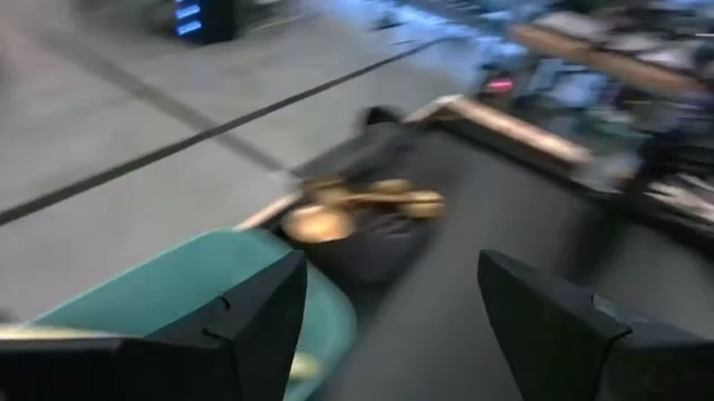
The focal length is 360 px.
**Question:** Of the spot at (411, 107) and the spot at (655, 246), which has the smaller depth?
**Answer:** spot at (655, 246)

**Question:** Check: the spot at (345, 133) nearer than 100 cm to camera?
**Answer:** no

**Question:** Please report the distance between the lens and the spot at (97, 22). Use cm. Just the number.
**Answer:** 293

